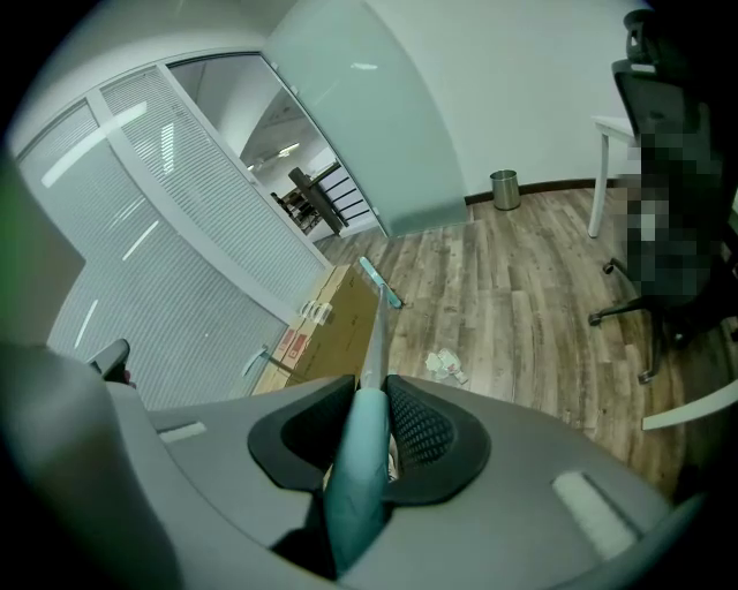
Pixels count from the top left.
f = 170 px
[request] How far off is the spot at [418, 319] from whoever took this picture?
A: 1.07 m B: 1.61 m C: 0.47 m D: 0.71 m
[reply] A
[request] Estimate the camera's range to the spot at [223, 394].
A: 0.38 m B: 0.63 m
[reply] B
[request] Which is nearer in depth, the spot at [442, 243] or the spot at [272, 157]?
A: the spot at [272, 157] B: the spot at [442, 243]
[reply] B
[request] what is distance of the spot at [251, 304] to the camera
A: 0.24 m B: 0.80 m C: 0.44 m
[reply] B
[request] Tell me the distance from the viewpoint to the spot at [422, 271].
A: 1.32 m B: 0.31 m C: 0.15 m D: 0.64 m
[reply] A
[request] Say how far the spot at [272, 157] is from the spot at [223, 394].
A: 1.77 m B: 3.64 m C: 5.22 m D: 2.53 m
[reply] C
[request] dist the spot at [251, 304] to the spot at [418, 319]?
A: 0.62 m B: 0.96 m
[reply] B
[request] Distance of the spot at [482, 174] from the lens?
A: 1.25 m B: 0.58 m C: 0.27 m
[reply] A
